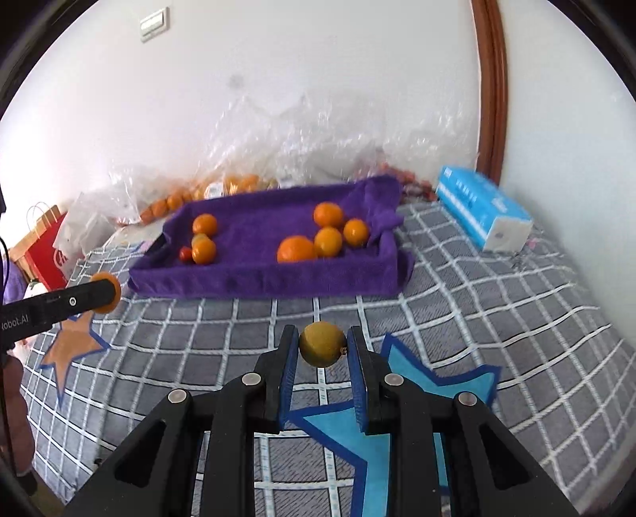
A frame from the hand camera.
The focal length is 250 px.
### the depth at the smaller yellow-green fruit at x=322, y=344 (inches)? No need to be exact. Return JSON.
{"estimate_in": 4}

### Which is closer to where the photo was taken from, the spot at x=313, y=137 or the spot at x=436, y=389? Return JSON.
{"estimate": "spot at x=436, y=389"}

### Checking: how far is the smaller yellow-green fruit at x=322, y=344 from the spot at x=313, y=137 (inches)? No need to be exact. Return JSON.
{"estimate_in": 15}

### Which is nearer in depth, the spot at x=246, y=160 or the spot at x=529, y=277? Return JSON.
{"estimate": "spot at x=529, y=277"}

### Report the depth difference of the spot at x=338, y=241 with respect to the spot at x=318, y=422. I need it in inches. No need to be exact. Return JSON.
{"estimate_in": 5}

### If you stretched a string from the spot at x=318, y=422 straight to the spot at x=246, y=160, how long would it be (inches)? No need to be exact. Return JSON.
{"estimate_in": 19}

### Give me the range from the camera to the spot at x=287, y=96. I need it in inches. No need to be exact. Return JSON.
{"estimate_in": 17}

